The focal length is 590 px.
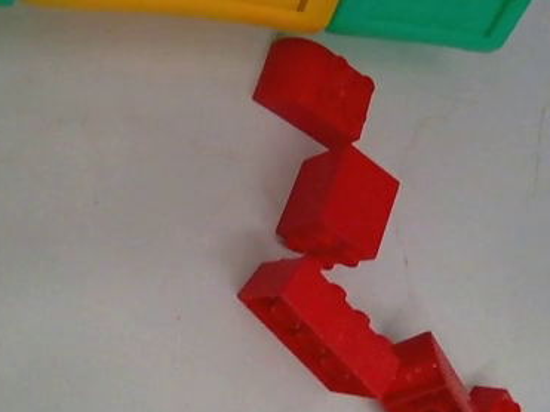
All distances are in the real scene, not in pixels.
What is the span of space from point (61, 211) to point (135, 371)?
0.063 meters

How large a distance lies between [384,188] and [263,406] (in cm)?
10.3

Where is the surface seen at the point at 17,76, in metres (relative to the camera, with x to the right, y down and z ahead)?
(-0.090, -0.045, 0.202)

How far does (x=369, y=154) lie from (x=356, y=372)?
0.112 m

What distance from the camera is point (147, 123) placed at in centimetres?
22.6

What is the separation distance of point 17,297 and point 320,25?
156 mm

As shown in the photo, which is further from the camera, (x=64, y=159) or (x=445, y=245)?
(x=445, y=245)

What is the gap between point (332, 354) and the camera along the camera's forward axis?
22.9 centimetres

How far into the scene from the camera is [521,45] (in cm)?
38.2

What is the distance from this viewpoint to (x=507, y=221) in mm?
344

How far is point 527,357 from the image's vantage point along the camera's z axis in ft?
1.097

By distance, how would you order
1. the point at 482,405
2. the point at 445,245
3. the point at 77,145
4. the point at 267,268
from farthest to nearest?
the point at 445,245
the point at 482,405
the point at 267,268
the point at 77,145

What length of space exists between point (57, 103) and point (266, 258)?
0.102 metres

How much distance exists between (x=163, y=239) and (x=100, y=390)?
0.194 ft

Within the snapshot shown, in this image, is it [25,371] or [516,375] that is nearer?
[25,371]

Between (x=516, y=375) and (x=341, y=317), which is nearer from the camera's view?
(x=341, y=317)

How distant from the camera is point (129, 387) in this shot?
0.205 m

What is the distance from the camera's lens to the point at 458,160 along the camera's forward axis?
1.075ft

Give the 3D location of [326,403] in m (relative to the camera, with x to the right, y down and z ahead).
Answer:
(0.022, 0.086, 0.251)

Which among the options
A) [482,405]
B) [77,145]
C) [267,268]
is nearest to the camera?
[77,145]

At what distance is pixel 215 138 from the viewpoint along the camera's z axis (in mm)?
242

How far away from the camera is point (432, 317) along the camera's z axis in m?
0.296

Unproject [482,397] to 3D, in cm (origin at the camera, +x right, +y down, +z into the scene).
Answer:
(10.6, 9.8, 29.4)
